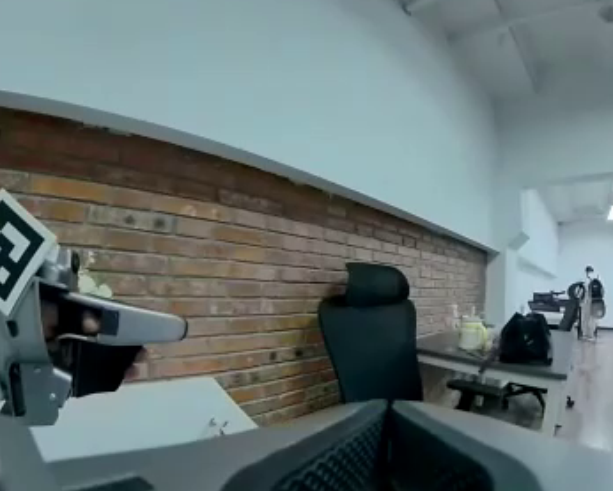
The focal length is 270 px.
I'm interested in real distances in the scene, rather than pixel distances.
distance point (527, 61) and point (318, 282)
Answer: ~2.72 m
Point (355, 224): less than 0.6 m from camera?
Answer: no
Guess how far point (527, 61) is from the lens.
Answer: ~1.66 m
What's the distance from my viewpoint to point (590, 318)?
Answer: ~2.51 m
camera to point (318, 282) distance pls
Answer: ~1.07 m
